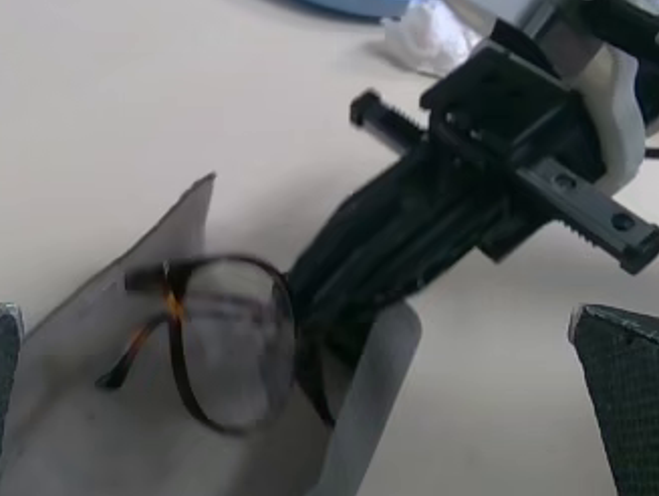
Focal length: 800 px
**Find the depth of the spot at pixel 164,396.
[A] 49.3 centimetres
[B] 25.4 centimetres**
B

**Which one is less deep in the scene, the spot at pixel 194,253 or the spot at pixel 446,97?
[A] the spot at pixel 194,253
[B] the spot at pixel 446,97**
B

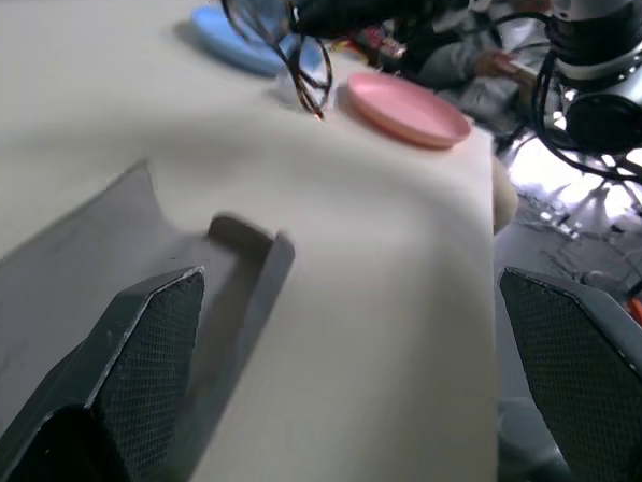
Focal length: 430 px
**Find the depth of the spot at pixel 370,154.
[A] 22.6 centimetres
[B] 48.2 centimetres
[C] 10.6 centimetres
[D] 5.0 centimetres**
B

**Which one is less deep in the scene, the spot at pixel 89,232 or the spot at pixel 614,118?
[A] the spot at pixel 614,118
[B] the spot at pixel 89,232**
B

